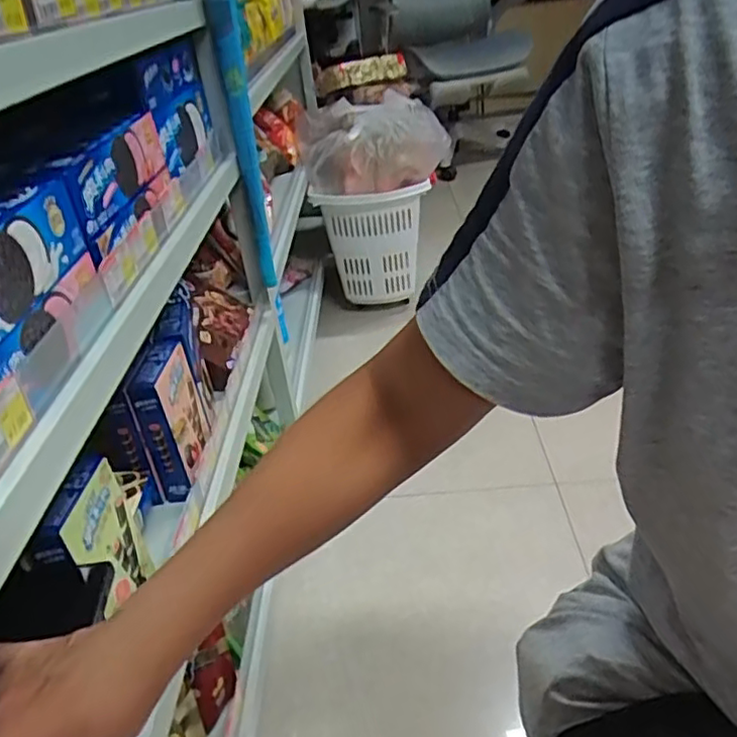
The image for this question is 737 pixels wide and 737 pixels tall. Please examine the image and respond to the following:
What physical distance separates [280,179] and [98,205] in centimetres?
103.9

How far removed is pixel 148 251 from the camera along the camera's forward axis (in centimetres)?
59.5

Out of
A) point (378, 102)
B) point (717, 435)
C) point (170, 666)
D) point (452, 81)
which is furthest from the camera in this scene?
point (452, 81)

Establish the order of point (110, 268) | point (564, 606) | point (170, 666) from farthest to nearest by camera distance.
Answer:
point (110, 268)
point (564, 606)
point (170, 666)

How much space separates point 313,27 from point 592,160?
83.79 inches

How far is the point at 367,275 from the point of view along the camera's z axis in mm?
1758

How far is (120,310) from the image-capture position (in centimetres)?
53.0

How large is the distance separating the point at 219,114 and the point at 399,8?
6.081 ft

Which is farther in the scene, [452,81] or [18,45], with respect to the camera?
[452,81]

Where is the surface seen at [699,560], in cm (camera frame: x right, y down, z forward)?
(14.5, 8.4, 28.4)

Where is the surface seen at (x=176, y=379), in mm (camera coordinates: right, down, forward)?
(-199, 11, 673)

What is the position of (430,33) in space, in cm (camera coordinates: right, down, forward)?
(23.4, -126.3, 245.0)

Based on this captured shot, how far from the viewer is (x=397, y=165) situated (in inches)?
61.26

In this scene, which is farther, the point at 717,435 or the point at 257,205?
the point at 257,205

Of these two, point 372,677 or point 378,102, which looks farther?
point 378,102

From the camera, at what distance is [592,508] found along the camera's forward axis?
121.5cm

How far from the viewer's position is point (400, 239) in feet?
5.520

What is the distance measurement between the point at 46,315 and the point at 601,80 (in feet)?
1.184

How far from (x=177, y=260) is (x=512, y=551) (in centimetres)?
77.6

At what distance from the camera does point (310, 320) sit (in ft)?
5.785

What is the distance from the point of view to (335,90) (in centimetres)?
152.4

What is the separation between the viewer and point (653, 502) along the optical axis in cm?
30.8

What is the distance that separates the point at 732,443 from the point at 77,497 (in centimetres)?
44.7
